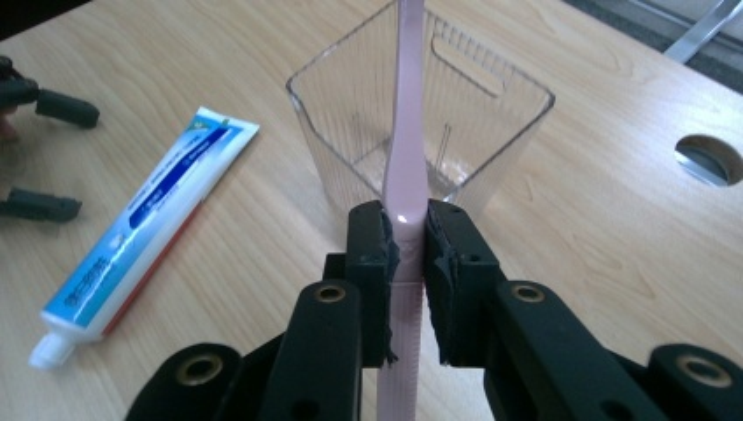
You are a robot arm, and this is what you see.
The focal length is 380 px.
<question>Would panning the wrist camera slightly left bring the glossy blue-and-white toothpaste tube nearer the image centre?</question>
<answer>Yes.</answer>
<question>Suppose a fan blew on the glossy blue-and-white toothpaste tube from the side that faces away from the centre of the picture. Which way would it get pushed, right or left?</question>
<answer>Right.</answer>
